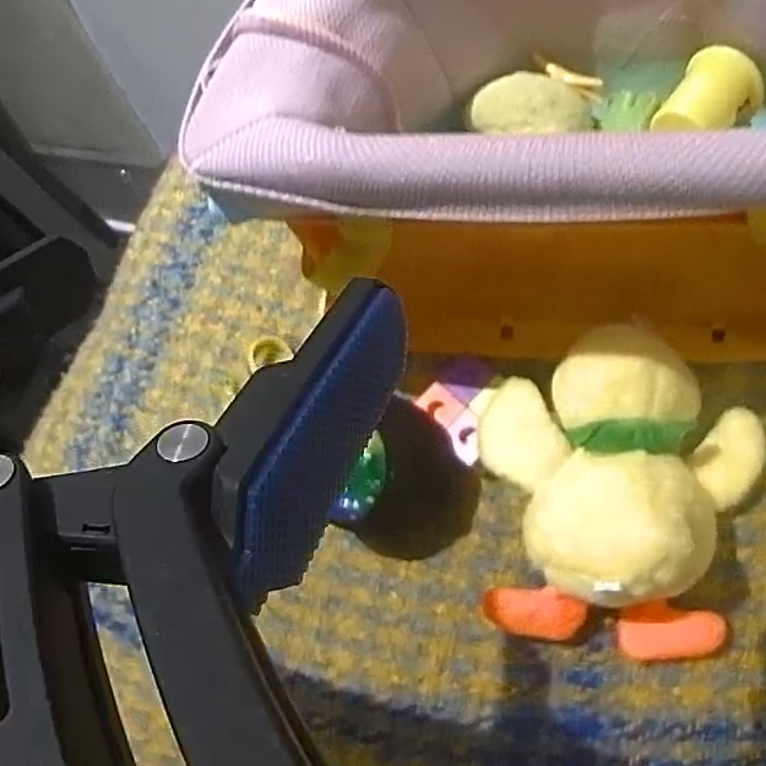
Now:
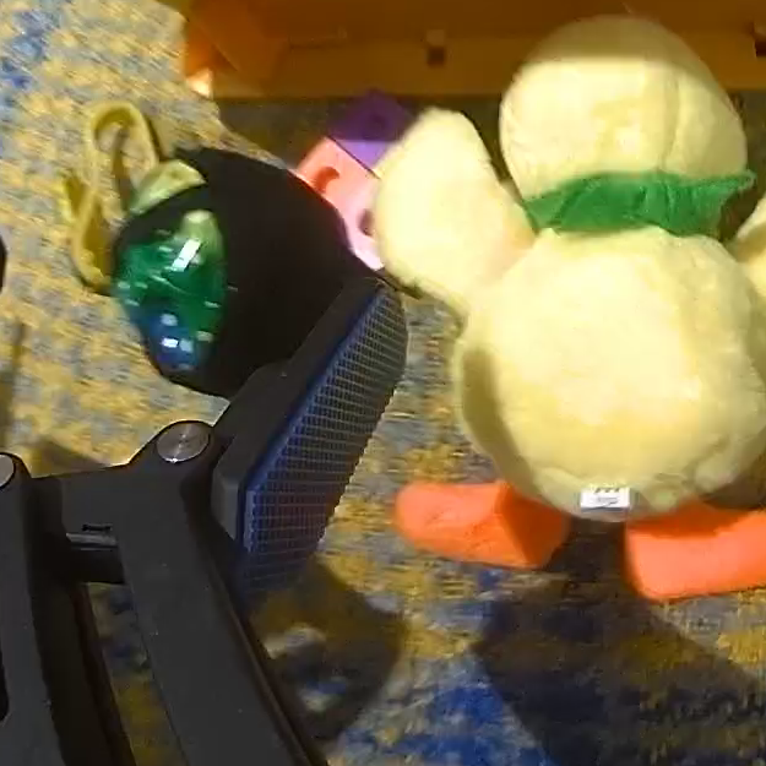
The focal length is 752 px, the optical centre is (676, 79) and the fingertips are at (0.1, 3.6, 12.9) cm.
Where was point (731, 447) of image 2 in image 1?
[671, 561]
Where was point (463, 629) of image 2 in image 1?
[516, 681]
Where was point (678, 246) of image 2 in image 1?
[652, 460]
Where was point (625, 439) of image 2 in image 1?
[617, 557]
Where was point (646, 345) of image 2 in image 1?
[629, 510]
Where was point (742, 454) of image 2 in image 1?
[679, 567]
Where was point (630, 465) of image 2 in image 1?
[620, 571]
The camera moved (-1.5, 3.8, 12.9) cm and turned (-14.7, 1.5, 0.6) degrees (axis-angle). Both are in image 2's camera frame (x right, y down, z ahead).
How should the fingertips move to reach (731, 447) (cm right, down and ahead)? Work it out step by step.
Same point in image 1: (671, 561)
Lens distortion: too large to triangulate
Estimated depth ≈ 12.3 cm
Right of the camera ≈ 1.0 cm
Down from the camera ≈ 6.6 cm
Offset = (right, down, depth) − fingertips = (1.0, 6.6, 12.3) − (0.1, 3.6, 12.9) = (0.9, 3.0, -0.6) cm
Would the fingertips close on that exact spot? no
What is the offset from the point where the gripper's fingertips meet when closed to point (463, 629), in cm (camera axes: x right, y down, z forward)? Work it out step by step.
Same point in image 1: (516, 681)
Lens distortion: too large to triangulate
Estimated depth ≈ 14.3 cm
Right of the camera ≈ -5.2 cm
Down from the camera ≈ 13.5 cm
Offset = (right, down, depth) − fingertips = (-5.2, 13.5, 14.3) − (0.1, 3.6, 12.9) = (-5.3, 9.9, 1.4) cm
Would the fingertips close on that exact spot? no
